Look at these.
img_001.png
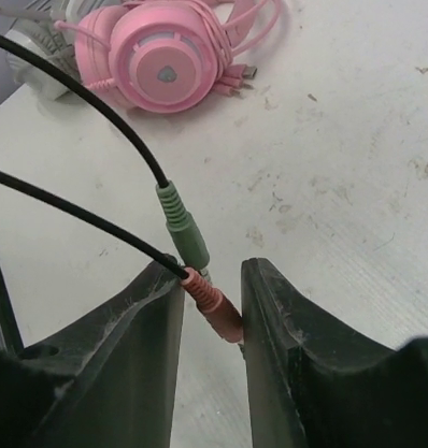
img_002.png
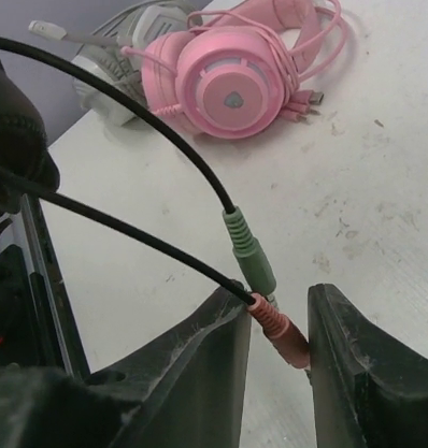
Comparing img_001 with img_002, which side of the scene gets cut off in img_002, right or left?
Right
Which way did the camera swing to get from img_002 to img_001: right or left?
Right
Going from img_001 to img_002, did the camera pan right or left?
Left
